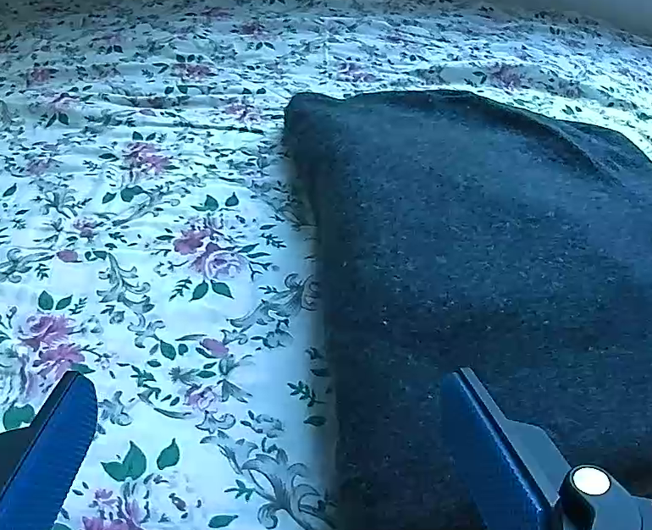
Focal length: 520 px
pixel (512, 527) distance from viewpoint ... 7.7 cm.
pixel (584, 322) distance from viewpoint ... 18.9 cm.
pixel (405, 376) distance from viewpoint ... 16.3 cm.
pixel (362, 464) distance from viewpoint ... 14.4 cm.
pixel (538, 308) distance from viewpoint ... 19.2 cm.
